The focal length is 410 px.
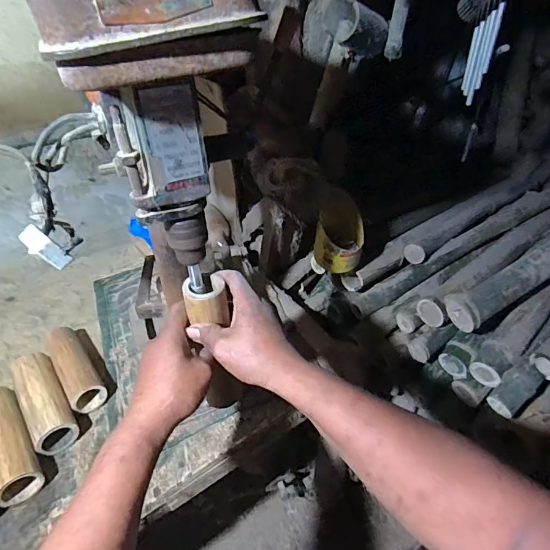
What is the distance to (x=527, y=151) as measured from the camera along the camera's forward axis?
1.852m

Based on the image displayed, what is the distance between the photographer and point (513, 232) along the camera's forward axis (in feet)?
3.460

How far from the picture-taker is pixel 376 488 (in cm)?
37.4

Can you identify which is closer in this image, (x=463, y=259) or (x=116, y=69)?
(x=116, y=69)

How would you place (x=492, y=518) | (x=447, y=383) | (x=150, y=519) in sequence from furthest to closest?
(x=447, y=383)
(x=150, y=519)
(x=492, y=518)

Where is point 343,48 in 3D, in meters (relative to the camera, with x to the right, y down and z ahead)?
(0.131, -0.427, 0.729)

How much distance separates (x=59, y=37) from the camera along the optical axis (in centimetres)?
24.5

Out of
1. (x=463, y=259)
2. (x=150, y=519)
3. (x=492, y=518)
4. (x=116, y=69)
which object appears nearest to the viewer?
(x=116, y=69)

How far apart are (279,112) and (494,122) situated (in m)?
1.702

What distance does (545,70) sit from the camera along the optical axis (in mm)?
1724

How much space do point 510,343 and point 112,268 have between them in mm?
890

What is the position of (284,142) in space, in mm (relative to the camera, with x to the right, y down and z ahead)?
(23, -292, 872)

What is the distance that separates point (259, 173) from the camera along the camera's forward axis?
0.810 m

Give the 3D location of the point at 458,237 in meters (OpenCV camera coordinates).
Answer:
(0.458, -0.096, 0.982)

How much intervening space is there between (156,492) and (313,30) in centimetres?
83.0

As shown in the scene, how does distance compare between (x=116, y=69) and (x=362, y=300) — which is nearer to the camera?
(x=116, y=69)

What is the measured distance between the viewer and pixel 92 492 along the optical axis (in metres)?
0.349

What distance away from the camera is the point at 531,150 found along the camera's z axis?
1822 millimetres

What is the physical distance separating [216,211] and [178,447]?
23.40 inches

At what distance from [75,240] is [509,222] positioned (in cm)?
103.8

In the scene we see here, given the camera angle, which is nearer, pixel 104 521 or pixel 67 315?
pixel 104 521

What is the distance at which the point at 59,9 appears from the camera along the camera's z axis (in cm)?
23.6

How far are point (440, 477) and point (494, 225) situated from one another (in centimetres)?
89.8
